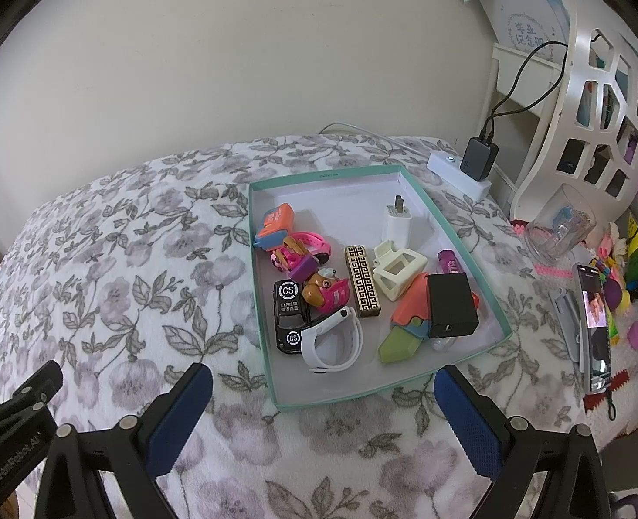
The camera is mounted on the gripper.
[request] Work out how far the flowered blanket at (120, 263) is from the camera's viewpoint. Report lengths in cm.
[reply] 31.8 cm
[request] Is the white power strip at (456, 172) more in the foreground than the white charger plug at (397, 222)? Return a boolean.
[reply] false
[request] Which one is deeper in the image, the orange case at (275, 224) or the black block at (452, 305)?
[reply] the orange case
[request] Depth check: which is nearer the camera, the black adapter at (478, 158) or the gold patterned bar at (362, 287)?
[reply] the gold patterned bar
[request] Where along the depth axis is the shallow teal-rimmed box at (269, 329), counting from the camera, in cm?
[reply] 25.2 cm
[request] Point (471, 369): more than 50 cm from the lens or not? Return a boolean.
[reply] false
